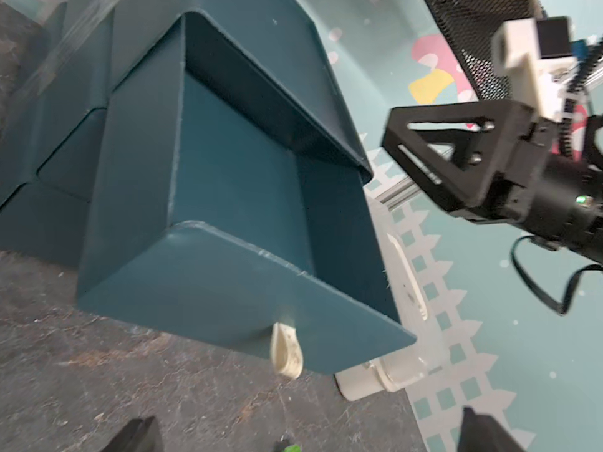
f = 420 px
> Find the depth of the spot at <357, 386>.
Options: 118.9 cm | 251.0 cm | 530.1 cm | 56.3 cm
56.3 cm
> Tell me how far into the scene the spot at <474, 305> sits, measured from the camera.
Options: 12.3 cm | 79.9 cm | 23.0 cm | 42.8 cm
79.9 cm
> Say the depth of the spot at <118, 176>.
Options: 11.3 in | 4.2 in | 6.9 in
6.9 in
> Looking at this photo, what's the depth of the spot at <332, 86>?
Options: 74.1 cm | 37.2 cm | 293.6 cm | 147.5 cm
37.2 cm
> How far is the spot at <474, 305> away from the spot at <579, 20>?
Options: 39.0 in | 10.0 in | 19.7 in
19.7 in
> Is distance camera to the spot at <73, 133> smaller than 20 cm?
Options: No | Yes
No
